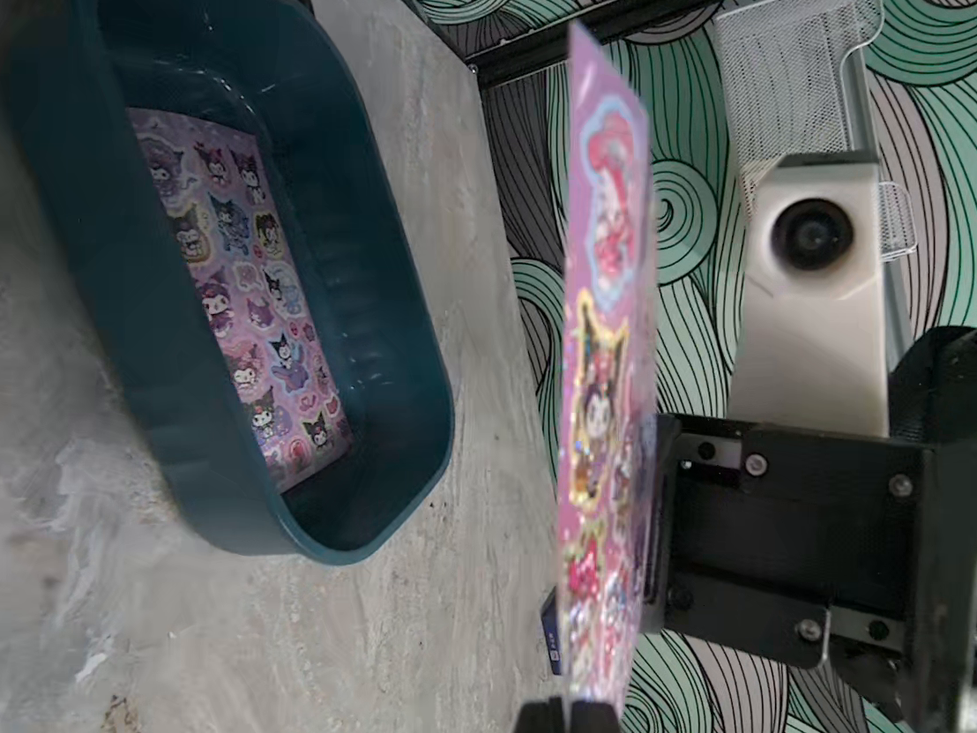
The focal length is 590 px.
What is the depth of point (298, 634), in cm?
31.2
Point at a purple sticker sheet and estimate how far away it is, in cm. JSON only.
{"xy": [202, 159], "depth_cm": 30.2}
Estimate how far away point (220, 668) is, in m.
0.27
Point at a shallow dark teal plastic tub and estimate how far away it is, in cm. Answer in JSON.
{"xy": [173, 33], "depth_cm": 27.6}
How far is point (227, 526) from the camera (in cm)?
25.4
